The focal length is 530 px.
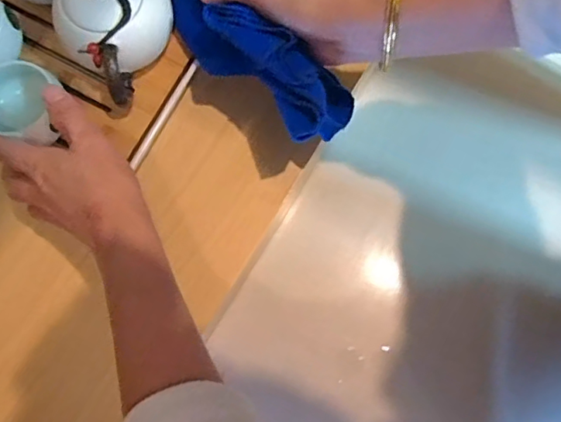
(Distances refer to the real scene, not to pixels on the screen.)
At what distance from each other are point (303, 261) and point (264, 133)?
137 millimetres

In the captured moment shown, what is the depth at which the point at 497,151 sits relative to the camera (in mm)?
528

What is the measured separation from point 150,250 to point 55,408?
0.627ft

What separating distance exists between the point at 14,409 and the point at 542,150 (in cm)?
51.3

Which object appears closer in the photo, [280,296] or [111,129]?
[111,129]

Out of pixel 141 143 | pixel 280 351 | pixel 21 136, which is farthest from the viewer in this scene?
pixel 280 351

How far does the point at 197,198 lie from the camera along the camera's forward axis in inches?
16.49

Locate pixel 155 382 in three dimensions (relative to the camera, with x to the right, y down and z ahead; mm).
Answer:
(-56, 76, 234)

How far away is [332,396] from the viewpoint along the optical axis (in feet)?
1.550

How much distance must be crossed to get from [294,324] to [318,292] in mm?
38

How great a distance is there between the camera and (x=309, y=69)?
35.7cm

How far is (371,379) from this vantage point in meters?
0.485

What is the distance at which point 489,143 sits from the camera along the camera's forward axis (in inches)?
20.84

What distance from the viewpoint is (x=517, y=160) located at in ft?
1.731

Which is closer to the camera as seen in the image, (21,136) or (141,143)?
(21,136)

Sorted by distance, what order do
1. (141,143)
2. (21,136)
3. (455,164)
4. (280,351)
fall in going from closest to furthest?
(21,136)
(141,143)
(280,351)
(455,164)

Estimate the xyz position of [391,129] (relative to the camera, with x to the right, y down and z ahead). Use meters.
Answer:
(0.107, -0.079, 0.518)

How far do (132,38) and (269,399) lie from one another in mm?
313

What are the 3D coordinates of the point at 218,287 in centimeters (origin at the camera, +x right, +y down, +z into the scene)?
(-4.7, 5.7, 39.8)

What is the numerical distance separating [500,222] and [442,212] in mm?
55

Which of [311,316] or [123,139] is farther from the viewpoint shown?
[311,316]

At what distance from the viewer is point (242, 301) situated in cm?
47.7

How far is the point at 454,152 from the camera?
20.62 inches
